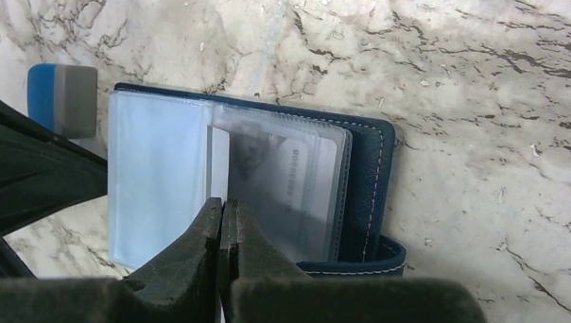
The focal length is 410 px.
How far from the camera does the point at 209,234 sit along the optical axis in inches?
4.06

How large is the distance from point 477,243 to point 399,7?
3.26 inches

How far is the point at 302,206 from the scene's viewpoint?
0.158 m

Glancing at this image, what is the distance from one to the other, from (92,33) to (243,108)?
0.128 meters

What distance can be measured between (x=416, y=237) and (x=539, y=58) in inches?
2.66

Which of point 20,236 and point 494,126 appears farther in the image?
point 20,236

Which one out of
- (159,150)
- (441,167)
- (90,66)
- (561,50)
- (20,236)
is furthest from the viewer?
(20,236)

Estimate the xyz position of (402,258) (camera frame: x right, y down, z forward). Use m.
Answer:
(0.039, 0.033, 0.144)

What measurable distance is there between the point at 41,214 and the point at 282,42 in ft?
0.504

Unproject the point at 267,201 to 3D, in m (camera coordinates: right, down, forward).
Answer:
(-0.008, 0.016, 0.167)

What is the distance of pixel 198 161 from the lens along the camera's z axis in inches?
7.41

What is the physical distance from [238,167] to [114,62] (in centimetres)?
11.2

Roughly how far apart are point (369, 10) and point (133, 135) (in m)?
0.128

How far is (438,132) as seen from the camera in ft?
0.464

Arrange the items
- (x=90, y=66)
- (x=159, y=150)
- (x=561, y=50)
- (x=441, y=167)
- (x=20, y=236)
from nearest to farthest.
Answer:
(x=561, y=50)
(x=441, y=167)
(x=159, y=150)
(x=90, y=66)
(x=20, y=236)

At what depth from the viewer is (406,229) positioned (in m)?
0.151

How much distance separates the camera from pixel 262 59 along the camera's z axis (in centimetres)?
17.4

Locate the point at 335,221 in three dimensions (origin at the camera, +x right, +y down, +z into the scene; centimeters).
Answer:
(1.8, 2.2, 15.3)

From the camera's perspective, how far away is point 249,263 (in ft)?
0.279

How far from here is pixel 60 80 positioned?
0.221 m

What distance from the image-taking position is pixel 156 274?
0.078 metres

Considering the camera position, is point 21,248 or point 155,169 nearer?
point 155,169

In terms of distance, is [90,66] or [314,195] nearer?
[314,195]
